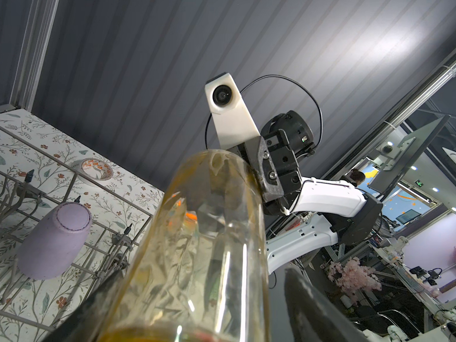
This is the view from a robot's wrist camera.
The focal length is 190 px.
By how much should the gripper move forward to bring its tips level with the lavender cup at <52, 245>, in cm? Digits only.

14

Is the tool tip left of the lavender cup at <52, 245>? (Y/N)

N

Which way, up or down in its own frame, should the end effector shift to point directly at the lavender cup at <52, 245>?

down

